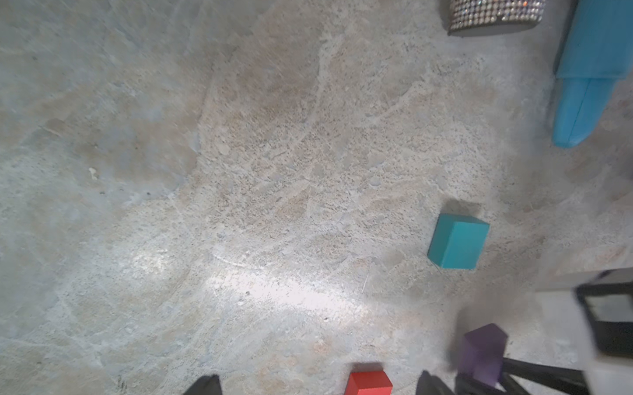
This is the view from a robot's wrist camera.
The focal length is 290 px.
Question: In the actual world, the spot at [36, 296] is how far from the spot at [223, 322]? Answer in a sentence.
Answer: Taking depth into account, the spot at [36, 296] and the spot at [223, 322] are 8.7 centimetres apart.

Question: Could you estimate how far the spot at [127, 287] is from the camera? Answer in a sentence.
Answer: The image puts the spot at [127, 287] at a depth of 14.7 centimetres.

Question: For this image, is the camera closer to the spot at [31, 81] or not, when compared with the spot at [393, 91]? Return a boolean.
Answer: True

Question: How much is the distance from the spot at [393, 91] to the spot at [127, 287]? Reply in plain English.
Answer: Straight-line distance, the spot at [393, 91] to the spot at [127, 287]: 16.5 centimetres.

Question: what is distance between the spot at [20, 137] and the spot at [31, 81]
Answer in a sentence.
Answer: The estimated distance from the spot at [31, 81] to the spot at [20, 137] is 2.2 centimetres.

